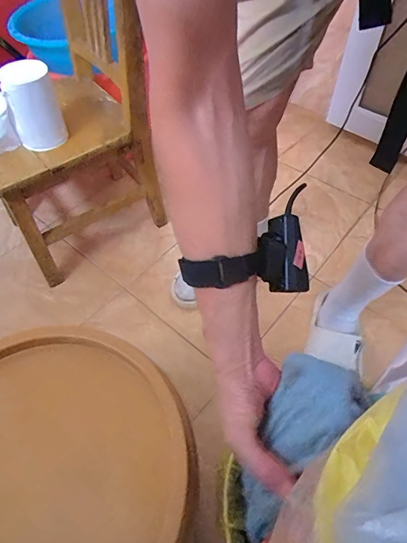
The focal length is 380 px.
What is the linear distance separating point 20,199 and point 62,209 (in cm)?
45.2

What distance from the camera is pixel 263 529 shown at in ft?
1.140

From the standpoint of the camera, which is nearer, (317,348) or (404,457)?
(404,457)

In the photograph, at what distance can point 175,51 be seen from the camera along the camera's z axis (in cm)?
24.0

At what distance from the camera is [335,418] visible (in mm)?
334

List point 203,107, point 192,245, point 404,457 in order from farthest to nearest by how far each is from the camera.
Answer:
1. point 192,245
2. point 203,107
3. point 404,457

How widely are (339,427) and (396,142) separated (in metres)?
0.348

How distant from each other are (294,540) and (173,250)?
2.359ft

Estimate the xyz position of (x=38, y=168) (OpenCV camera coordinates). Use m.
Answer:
(-0.288, -0.180, 0.652)

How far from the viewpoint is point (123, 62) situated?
636 millimetres

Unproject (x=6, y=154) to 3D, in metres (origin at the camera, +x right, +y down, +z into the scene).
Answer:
(-0.362, -0.216, 0.682)

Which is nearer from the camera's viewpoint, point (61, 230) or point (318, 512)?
point (318, 512)

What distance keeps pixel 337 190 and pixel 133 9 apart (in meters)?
0.707

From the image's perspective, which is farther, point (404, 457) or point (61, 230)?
point (61, 230)

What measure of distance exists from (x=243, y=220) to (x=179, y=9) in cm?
15.7

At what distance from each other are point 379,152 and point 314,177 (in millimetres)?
608

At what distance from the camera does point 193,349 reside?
0.789 m

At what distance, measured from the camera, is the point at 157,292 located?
85.9 cm

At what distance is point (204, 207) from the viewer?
0.305 meters

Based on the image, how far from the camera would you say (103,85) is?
859 millimetres

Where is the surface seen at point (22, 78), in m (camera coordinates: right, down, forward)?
(-0.288, -0.307, 0.582)

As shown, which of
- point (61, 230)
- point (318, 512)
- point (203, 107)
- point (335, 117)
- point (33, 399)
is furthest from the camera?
point (335, 117)

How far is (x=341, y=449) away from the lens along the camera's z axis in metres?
0.259
